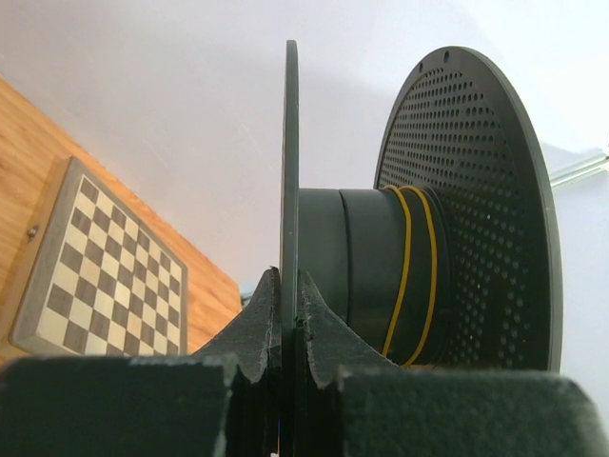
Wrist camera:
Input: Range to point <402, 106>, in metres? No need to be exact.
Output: About 0.22 metres.
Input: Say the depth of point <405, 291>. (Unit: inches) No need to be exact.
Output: About 6 inches.
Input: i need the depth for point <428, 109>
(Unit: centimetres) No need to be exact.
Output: About 18 centimetres.
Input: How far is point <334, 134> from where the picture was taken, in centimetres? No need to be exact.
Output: About 74 centimetres.
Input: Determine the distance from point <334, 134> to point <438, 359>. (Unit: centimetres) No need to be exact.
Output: About 61 centimetres.
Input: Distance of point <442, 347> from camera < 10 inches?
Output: Yes.
